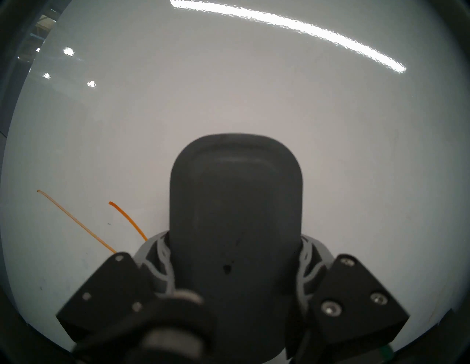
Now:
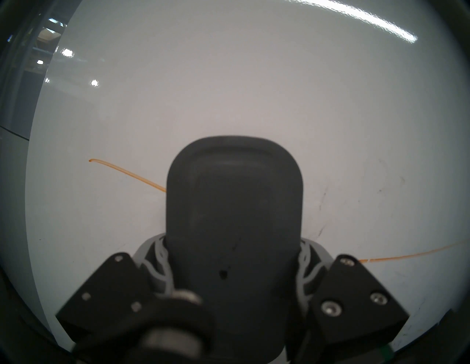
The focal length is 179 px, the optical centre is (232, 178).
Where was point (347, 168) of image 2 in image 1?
hidden
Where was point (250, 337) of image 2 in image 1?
moved
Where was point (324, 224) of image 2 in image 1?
hidden
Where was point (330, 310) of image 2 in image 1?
on the gripper
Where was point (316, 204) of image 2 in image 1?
hidden
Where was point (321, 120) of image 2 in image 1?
hidden
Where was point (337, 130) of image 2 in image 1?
hidden
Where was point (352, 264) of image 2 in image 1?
on the gripper
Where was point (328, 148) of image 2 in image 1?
hidden
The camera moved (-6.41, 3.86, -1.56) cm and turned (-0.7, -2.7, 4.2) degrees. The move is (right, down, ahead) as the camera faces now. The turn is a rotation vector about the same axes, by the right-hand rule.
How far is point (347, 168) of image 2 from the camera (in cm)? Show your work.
Match in image 1: hidden, so can't triangulate
Depth ≈ 19.3 cm
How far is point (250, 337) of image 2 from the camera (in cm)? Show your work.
Match in image 1: it moved, so can't triangulate
Depth ≈ 9.7 cm
